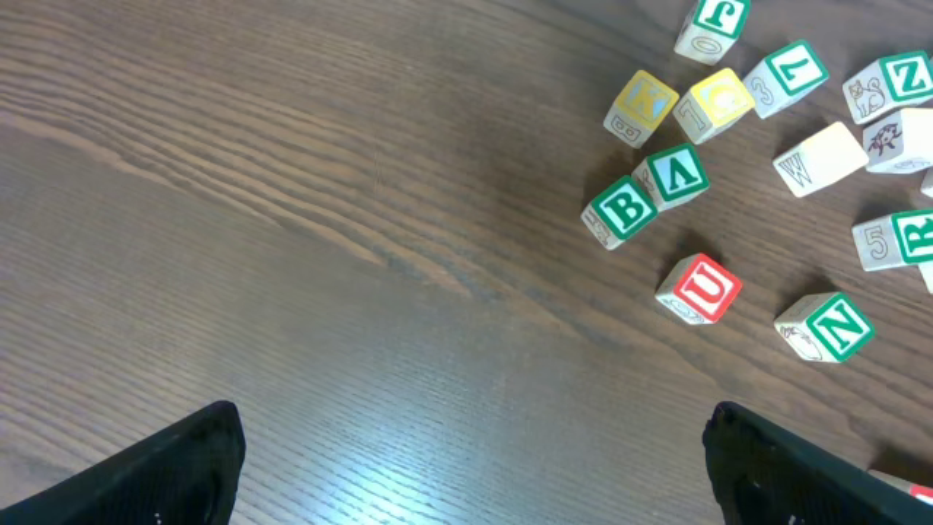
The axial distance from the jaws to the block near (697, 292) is 0.16 meters.
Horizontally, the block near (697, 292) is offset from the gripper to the right.
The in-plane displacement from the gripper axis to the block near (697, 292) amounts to 0.13 meters to the right and 0.06 meters down.
